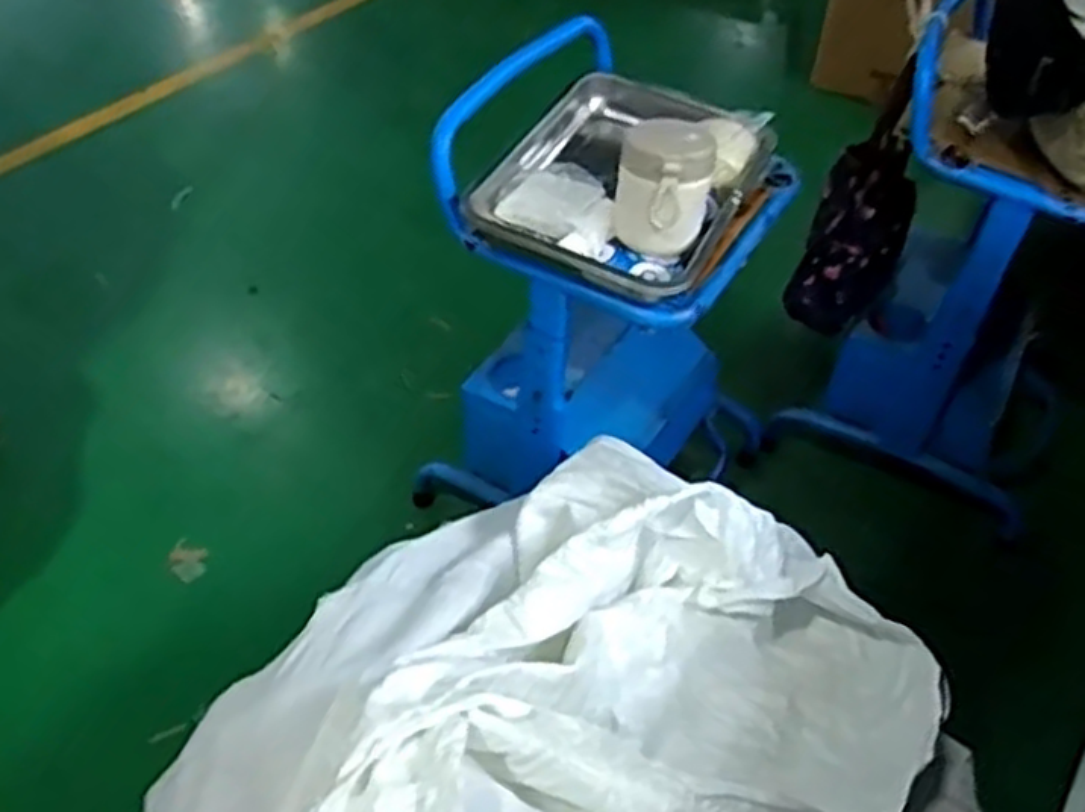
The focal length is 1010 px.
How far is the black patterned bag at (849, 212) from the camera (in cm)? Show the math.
Edge pixels: (912, 55), (829, 336)
True span ~ 41.3 cm
Apparent span = sqrt((912 - 829)**2 + (336 - 55)**2) = 293 px
Depth = focal length * true span / apparent span = 1010 * 41.3 / 293 = 142.4 cm
